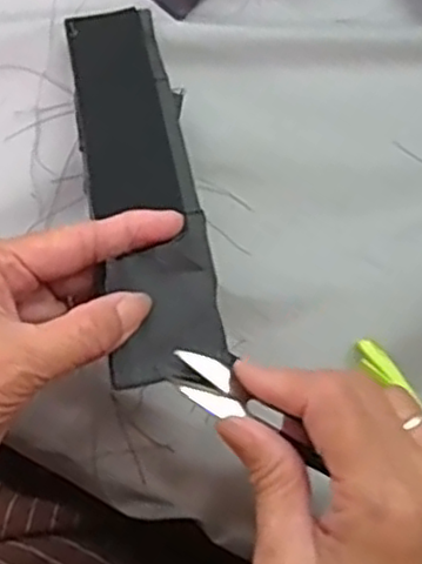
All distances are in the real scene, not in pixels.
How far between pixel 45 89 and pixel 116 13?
0.055 metres

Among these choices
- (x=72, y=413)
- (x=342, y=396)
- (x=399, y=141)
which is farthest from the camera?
(x=399, y=141)

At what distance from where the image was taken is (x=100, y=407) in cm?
36.4

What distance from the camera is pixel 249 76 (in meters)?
0.394

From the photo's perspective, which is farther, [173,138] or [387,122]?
[387,122]

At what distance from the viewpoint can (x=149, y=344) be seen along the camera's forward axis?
0.299 meters

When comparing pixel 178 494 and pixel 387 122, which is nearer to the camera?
pixel 178 494

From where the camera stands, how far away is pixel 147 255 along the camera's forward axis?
11.98 inches

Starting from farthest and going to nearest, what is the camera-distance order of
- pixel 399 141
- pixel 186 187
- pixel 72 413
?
pixel 399 141 > pixel 72 413 > pixel 186 187

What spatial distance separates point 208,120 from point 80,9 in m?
0.088

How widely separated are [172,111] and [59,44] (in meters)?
0.076

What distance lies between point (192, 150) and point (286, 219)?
5.8 centimetres

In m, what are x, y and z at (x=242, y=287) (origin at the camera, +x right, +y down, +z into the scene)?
(0.015, 0.002, 0.367)

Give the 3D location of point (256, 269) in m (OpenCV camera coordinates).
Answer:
(0.022, -0.006, 0.373)

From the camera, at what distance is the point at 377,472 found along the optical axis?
251mm

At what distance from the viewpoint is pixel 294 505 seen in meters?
0.272

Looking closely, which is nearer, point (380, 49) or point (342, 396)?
point (342, 396)

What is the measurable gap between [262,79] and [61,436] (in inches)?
8.10

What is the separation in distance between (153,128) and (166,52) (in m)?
0.062

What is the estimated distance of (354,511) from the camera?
25.0 cm

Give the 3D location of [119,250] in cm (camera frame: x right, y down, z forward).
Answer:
(-3.6, -1.2, 29.9)

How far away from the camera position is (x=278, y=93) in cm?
39.7

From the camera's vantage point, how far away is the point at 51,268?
292 mm
